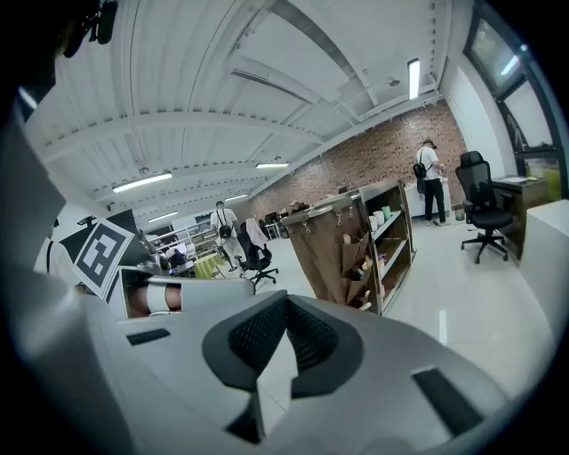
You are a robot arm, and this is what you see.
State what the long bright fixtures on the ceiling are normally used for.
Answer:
lighting the room
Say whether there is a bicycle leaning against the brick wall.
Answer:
no
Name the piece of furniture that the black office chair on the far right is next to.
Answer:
a desk
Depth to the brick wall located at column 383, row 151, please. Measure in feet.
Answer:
8.2 ft
